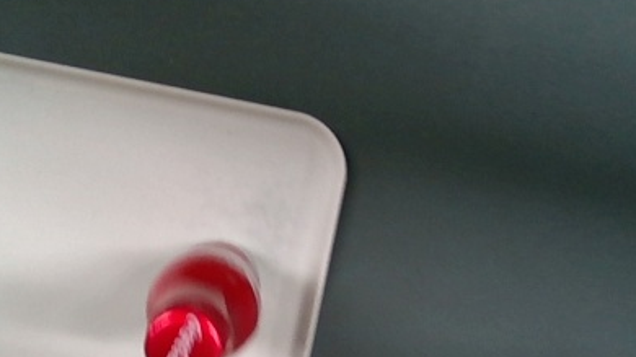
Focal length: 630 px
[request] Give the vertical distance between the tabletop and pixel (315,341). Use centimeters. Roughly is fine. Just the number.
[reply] 0
